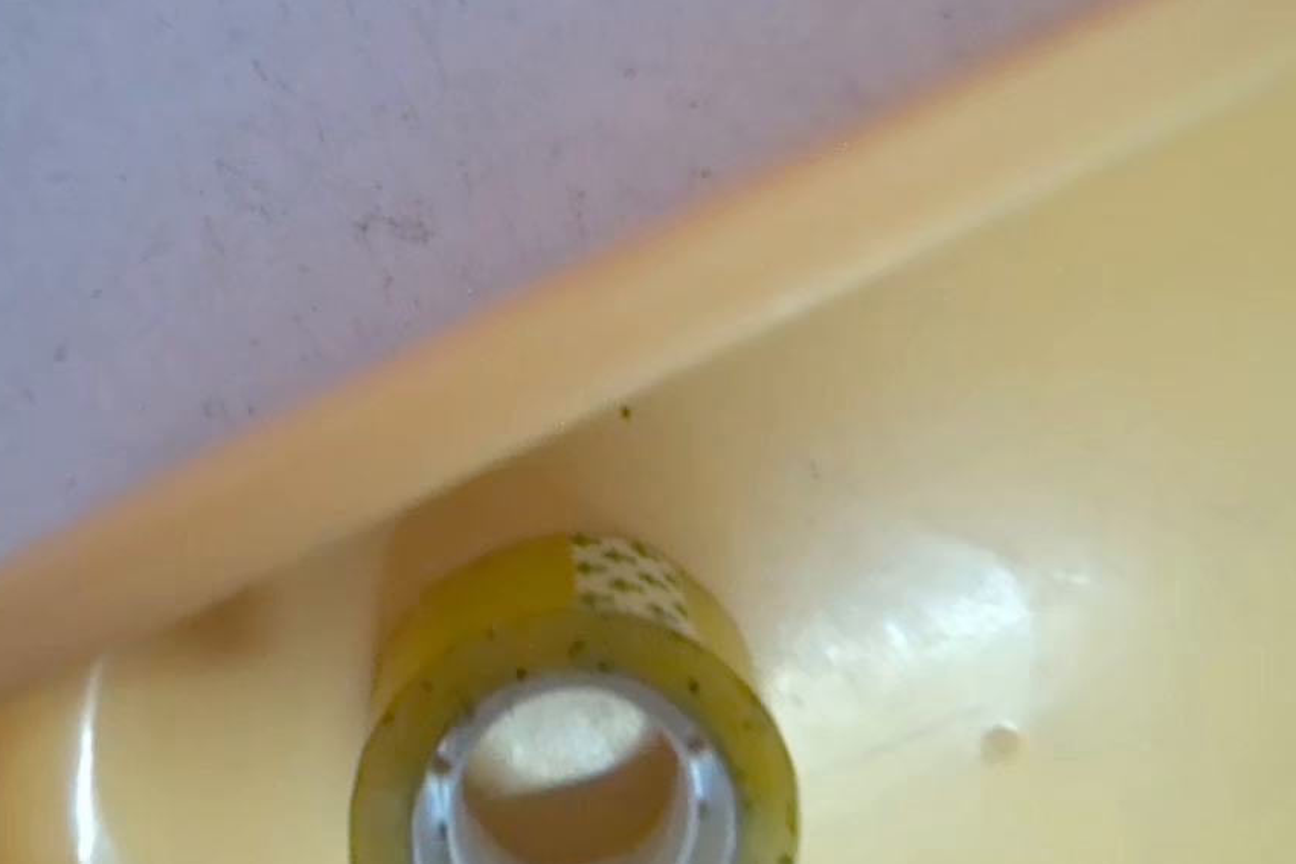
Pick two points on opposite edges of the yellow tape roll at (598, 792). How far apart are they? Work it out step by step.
Physical span ≈ 4.6 cm
Opposite edges: (354, 792), (796, 792)
Span in pixels = 796 − 354 = 442 px
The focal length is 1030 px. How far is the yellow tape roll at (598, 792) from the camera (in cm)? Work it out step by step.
Depth = focal length × physical span / span in pixels = 1030 × 4.6 / 442 = 10.7 cm
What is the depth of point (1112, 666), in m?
0.125
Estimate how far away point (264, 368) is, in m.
0.114
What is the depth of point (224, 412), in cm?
11.5
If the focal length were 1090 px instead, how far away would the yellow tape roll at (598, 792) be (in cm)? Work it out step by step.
Depth = focal length × physical span / span in pixels = 1090 × 4.6 / 442 = 11.3 cm
